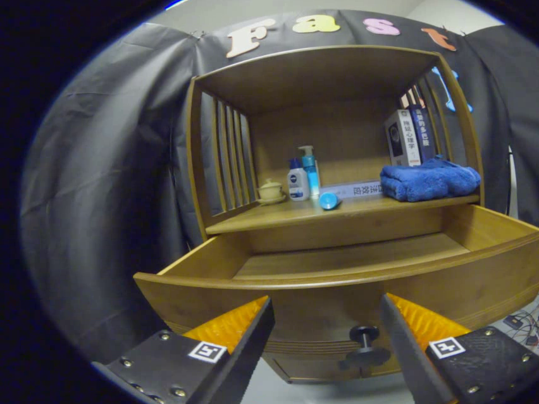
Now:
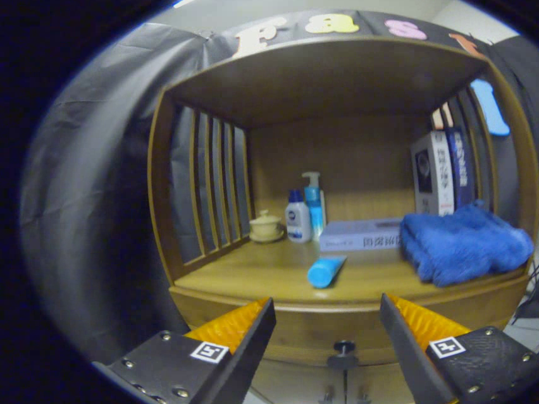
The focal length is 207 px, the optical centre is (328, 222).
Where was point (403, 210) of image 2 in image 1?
[381, 169]
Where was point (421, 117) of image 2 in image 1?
[392, 100]
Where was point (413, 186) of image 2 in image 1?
[388, 152]
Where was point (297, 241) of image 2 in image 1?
[298, 200]
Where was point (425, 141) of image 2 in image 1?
[394, 117]
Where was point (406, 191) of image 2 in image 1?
[383, 157]
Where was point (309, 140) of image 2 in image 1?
[301, 122]
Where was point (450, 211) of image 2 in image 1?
[417, 164]
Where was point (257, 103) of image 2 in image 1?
[262, 92]
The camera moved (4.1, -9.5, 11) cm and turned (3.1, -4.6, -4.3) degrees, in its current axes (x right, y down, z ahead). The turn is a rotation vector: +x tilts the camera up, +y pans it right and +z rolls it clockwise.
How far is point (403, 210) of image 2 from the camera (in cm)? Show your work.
Match in image 1: (381, 169)
Lens distortion: too large to triangulate
Depth: about 52.1 cm
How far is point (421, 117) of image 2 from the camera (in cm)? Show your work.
Match in image 1: (392, 100)
Lens distortion: too large to triangulate
Depth: about 46.8 cm
